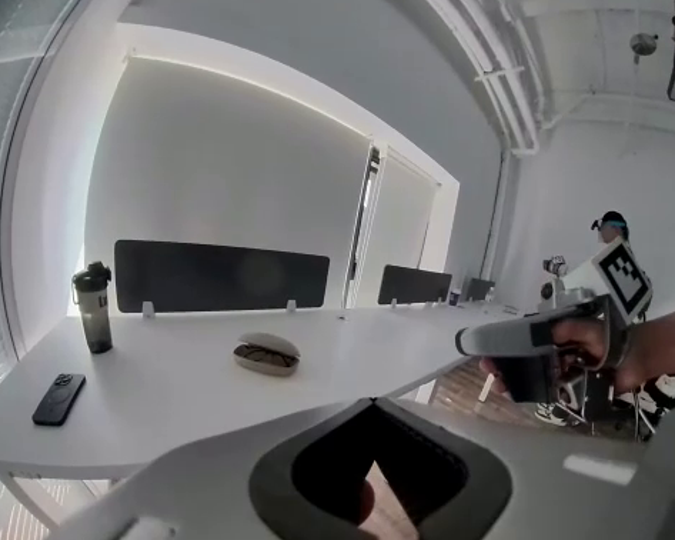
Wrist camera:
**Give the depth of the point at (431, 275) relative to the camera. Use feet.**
4.8

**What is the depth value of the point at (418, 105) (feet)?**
4.4

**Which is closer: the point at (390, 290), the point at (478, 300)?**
point at (390, 290)

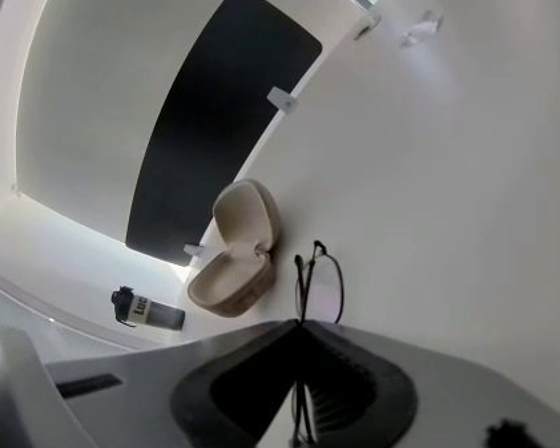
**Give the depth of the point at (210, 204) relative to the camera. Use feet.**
1.9

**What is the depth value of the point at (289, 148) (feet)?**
1.0

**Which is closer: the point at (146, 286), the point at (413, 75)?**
point at (413, 75)

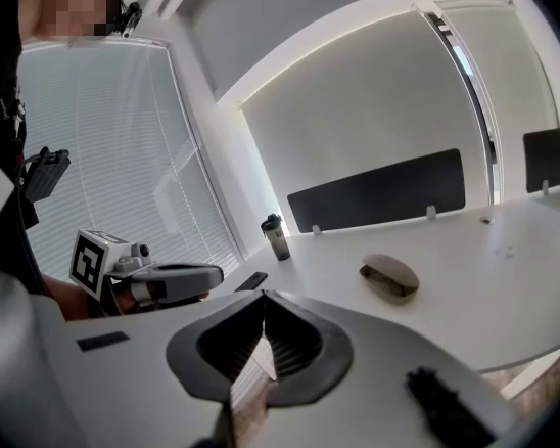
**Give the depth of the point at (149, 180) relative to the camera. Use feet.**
1.8

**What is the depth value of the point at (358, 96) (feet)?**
2.0

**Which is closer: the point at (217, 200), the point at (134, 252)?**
point at (134, 252)

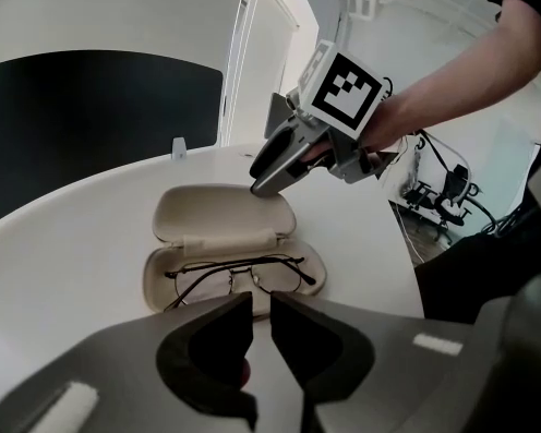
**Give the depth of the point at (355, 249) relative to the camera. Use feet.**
0.8

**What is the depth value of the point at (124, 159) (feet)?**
0.9

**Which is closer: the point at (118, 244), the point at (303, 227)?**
point at (118, 244)

